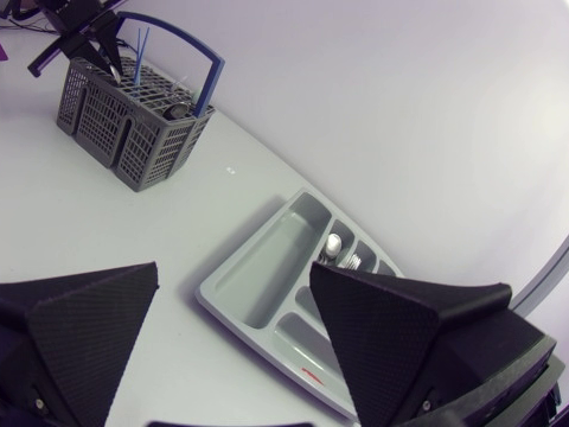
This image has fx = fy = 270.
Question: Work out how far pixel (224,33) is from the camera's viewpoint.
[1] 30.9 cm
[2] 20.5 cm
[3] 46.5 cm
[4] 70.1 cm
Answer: 4

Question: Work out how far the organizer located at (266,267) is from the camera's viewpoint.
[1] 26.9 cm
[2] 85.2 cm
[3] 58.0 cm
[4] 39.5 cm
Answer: 4

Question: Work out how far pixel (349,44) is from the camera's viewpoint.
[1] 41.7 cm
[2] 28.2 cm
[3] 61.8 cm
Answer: 3

